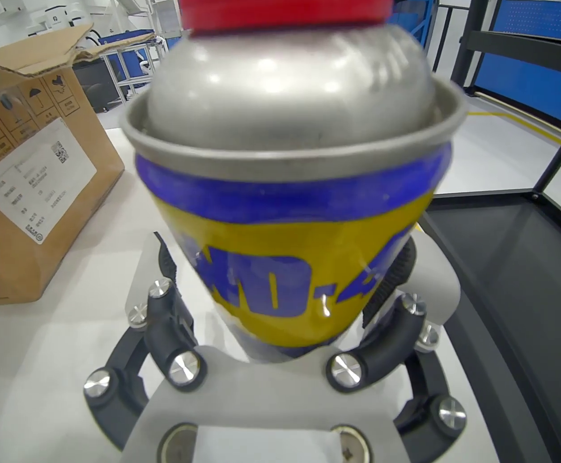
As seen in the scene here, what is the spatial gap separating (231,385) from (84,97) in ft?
1.253

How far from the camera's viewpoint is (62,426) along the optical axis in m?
0.120

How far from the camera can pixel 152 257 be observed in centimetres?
9.7

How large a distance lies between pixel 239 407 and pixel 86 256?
25.7cm

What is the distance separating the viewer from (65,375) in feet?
0.461

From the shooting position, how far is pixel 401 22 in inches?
81.19

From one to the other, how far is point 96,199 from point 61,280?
119mm

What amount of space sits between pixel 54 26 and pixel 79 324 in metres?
5.286

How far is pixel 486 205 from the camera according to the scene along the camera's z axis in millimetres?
541

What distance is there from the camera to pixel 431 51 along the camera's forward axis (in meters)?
2.271

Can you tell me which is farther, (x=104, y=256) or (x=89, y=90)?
(x=89, y=90)

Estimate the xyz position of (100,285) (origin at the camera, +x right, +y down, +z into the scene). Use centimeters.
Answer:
(-17.0, 5.1, 19.1)

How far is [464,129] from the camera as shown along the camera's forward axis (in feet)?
5.968

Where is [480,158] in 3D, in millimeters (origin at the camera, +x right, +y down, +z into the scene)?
(1432, -517, 1453)

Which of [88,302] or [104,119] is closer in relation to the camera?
[88,302]

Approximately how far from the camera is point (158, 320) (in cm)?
7.3

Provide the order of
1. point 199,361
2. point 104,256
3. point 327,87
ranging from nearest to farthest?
point 327,87, point 199,361, point 104,256
